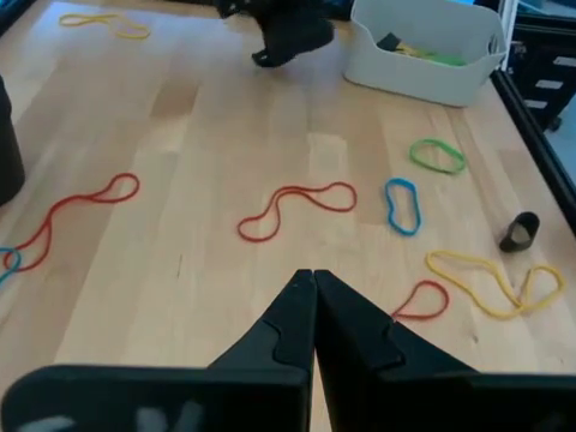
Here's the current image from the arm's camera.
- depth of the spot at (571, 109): 216.0cm
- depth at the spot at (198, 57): 54.3cm
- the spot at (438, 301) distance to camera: 34.6cm
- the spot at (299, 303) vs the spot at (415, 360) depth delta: 2.2cm
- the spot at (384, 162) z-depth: 45.1cm
